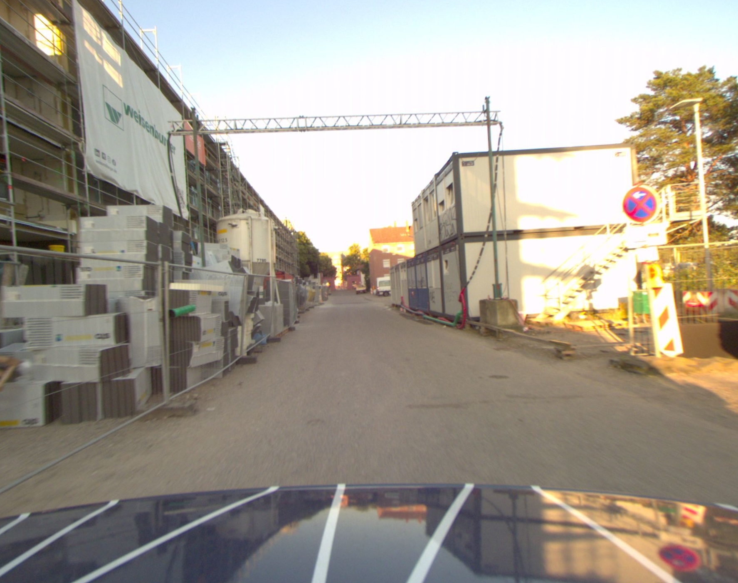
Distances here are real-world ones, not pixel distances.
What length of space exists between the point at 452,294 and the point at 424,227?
455 centimetres

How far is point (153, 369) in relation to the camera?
5266 mm

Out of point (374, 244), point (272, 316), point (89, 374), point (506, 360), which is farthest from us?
point (374, 244)

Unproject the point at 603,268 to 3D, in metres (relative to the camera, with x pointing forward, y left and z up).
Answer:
(12.72, -7.47, 0.74)

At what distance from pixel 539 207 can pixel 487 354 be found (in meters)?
6.27

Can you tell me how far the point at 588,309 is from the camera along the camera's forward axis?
13.1 metres

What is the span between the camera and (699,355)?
6.44m

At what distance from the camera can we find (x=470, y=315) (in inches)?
506

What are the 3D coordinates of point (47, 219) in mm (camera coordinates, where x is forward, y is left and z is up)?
(12739, 11507, 2579)

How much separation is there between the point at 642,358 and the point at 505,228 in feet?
17.4

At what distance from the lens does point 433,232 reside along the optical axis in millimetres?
15859

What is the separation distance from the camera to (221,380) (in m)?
6.69

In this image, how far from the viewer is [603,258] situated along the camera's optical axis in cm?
1318

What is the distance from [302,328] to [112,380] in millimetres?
12394

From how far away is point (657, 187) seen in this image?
28.6 meters

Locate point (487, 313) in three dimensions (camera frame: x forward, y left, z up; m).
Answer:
(11.47, -3.47, -0.66)

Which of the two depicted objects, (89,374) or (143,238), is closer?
(89,374)

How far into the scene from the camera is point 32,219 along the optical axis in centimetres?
1263

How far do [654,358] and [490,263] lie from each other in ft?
19.3

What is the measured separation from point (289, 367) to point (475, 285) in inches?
285

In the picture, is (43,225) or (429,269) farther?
(429,269)

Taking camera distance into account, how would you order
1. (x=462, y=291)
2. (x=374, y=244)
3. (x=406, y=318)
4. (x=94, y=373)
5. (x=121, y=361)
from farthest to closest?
(x=374, y=244) > (x=406, y=318) > (x=462, y=291) > (x=121, y=361) > (x=94, y=373)

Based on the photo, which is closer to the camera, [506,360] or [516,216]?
[506,360]
